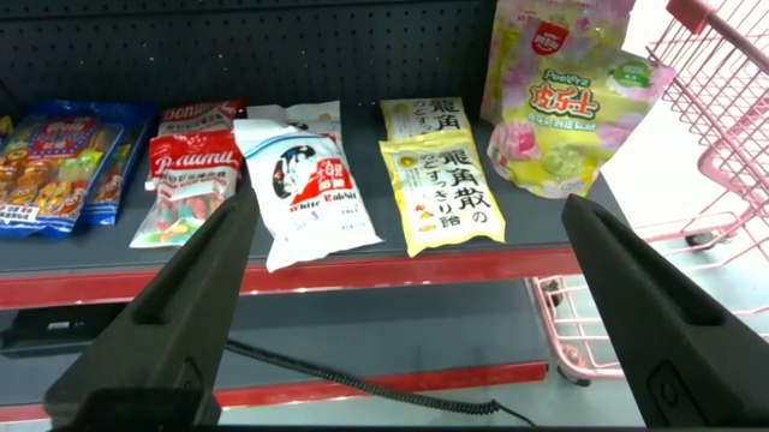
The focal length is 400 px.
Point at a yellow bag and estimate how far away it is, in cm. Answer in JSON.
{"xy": [445, 174], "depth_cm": 50.8}
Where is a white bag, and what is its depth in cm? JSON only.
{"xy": [305, 180], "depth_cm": 46.7}
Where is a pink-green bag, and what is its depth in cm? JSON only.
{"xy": [565, 97], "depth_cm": 43.8}
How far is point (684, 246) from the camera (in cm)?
101.5
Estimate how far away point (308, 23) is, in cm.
51.9
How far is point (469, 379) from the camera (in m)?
0.746
